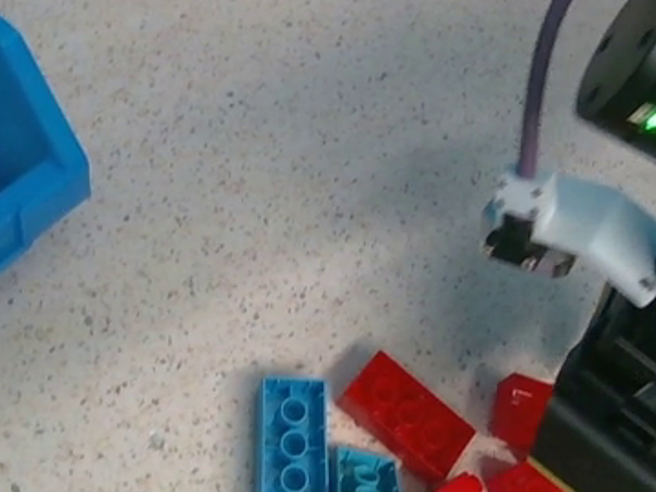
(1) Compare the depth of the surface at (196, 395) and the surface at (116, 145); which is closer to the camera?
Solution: The surface at (196, 395).
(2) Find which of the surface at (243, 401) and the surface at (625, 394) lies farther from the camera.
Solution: The surface at (243, 401).
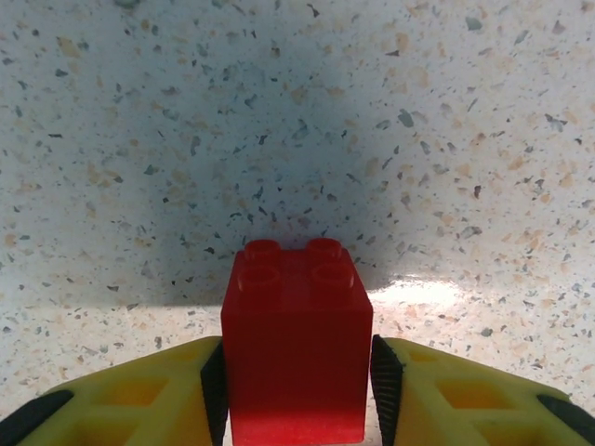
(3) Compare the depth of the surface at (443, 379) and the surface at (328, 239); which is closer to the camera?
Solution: The surface at (443, 379).
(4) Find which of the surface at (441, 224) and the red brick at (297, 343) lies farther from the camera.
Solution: The surface at (441, 224).
